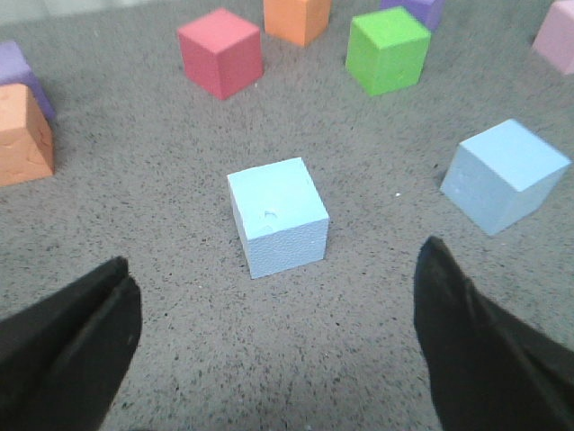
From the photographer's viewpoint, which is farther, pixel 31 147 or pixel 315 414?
pixel 31 147

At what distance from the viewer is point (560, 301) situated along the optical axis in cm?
33.2

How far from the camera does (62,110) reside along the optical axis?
1.483ft

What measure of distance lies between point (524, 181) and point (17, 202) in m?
0.41

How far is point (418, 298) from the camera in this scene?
0.355 ft

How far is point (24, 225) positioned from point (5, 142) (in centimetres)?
6.9

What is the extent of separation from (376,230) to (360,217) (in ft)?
0.06

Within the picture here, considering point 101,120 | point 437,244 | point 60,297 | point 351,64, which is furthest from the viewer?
point 351,64

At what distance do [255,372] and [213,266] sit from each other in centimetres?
8.7

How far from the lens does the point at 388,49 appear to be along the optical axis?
1.401 feet

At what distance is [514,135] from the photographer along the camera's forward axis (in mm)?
350

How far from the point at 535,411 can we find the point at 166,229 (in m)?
0.33

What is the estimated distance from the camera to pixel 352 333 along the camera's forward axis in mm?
318

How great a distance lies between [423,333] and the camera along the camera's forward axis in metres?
0.10

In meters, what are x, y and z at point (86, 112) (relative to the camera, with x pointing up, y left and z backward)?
(0.106, 0.205, -0.451)

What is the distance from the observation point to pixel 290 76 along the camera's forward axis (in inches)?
19.24

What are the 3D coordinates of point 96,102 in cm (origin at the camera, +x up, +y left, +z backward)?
(11.9, 19.9, -46.0)

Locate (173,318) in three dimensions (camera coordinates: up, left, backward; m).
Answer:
(-0.074, 0.082, -0.324)

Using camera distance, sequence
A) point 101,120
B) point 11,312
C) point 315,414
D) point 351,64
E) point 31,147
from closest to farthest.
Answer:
point 315,414, point 11,312, point 31,147, point 101,120, point 351,64

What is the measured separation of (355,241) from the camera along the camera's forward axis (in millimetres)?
362

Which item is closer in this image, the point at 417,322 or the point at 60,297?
the point at 60,297

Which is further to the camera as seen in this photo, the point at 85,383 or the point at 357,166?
the point at 357,166

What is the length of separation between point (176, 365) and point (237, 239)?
0.346 feet
